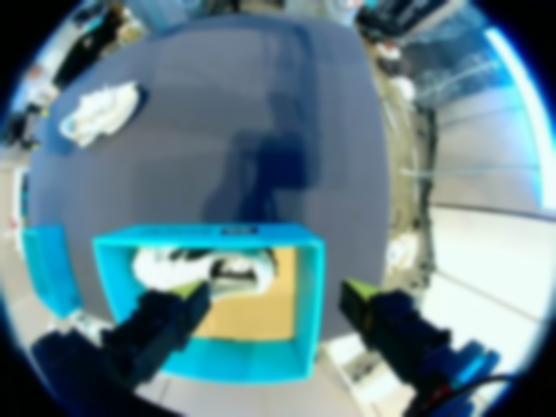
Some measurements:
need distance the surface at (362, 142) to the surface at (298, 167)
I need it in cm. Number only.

16.8

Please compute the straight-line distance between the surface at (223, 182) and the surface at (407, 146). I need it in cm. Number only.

160.4

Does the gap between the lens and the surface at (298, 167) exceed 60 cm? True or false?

False

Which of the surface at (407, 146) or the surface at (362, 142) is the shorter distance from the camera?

surface at (362, 142)

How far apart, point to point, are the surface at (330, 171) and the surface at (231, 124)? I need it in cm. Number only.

22.5

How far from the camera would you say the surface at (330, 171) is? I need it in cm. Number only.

36.4

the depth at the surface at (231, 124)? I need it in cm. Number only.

33.4

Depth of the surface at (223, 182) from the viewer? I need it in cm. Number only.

34.3

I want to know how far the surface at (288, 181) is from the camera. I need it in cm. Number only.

35.6

